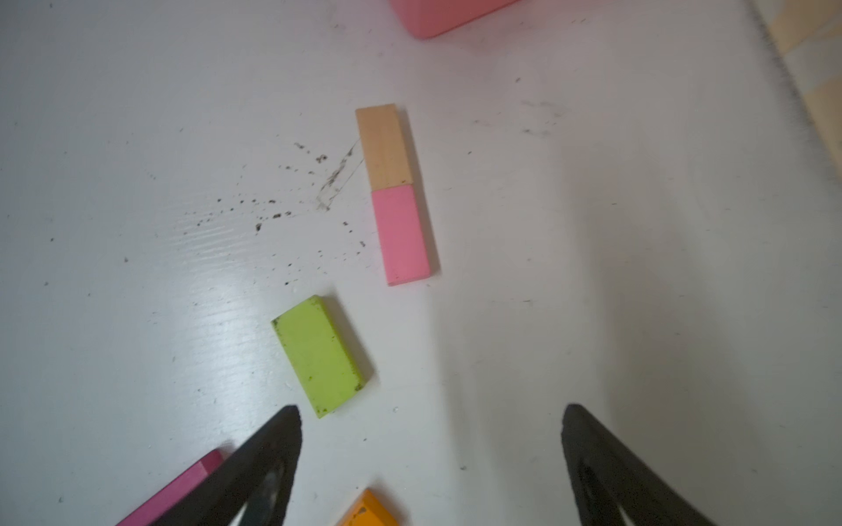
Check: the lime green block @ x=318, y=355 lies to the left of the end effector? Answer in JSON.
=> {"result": true}
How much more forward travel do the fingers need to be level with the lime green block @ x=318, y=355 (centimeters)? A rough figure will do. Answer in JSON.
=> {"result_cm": 7}
